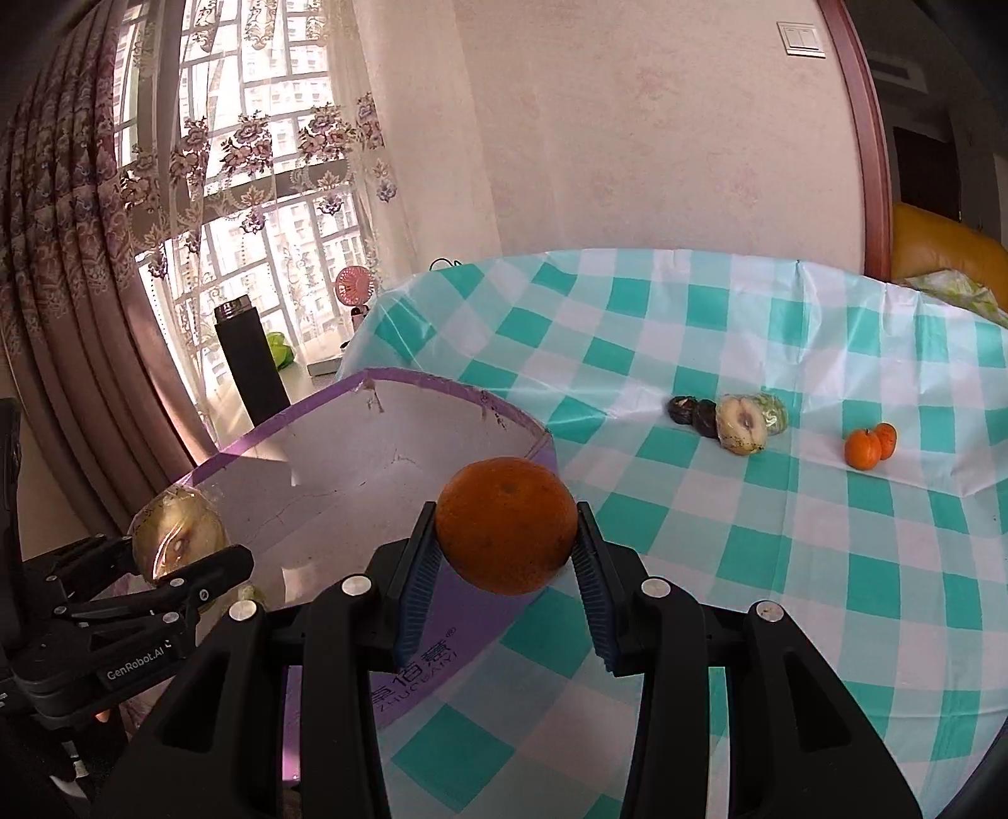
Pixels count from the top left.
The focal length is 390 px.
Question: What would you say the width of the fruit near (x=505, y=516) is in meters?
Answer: about 0.040 m

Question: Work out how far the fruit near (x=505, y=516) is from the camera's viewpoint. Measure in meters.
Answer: about 0.100 m

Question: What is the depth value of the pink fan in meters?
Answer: about 0.734 m

